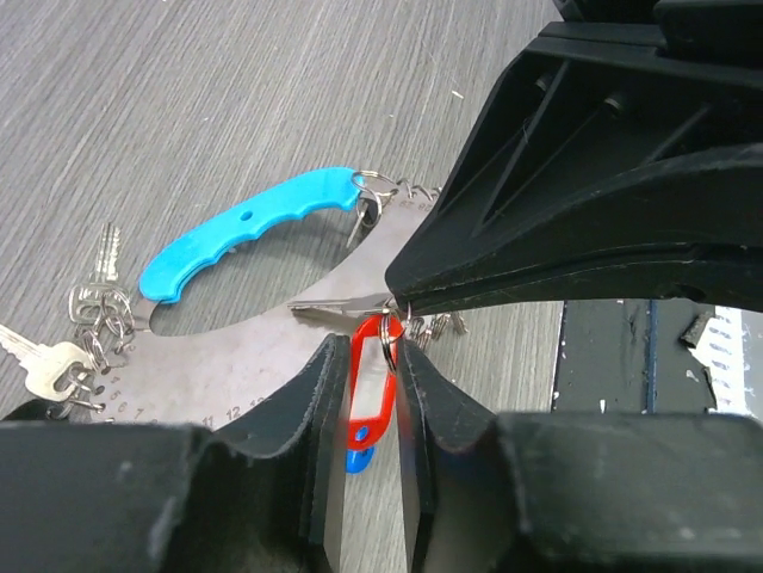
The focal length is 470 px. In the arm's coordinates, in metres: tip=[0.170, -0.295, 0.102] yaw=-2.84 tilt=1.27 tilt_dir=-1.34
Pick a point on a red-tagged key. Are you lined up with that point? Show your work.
Red-tagged key: pixel (370, 423)
Where the gripper would land if lowered straight down: (367, 352)
Gap right in the picture ~ 0.004 m
Gap up in the picture ~ -0.022 m
Picture right, in the arm's axes = (cos(yaw), sin(yaw)) = (cos(-2.84), sin(-2.84)) = (-0.955, -0.297)
Picture up, in the arm's axes = (-sin(yaw), cos(yaw)) = (0.297, -0.955)
Move = gap right * picture right + gap up * picture up = 0.004 * (-0.955, -0.297) + (-0.022) * (0.297, -0.955) = (-0.010, 0.020) m
Goal = tip + move = (0.170, -0.295) + (-0.010, 0.020) = (0.160, -0.275) m
Distance to move = sqrt((-0.010)**2 + 0.020**2) = 0.022 m
Lined up (within 0.02 m)? 0.022 >= 0.02, so no
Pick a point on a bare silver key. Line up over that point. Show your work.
Bare silver key: pixel (45, 363)
Where the gripper would land if lowered straight down: (367, 352)
Gap right in the picture ~ -0.129 m
Gap up in the picture ~ 0.008 m (measured in the arm's xy plane; from this camera angle, the point appears below the landing spot)
Picture right, in the arm's axes = (cos(yaw), sin(yaw)) = (cos(-2.84), sin(-2.84)) = (-0.955, -0.297)
Picture up, in the arm's axes = (-sin(yaw), cos(yaw)) = (0.297, -0.955)
Move = gap right * picture right + gap up * picture up = -0.129 * (-0.955, -0.297) + 0.008 * (0.297, -0.955) = (0.126, 0.031) m
Goal = tip + move = (0.170, -0.295) + (0.126, 0.031) = (0.296, -0.264) m
Distance to move = sqrt(0.126**2 + 0.031**2) = 0.130 m
Lined up to begin with (within 0.02 m)? 0.130 >= 0.02, so no
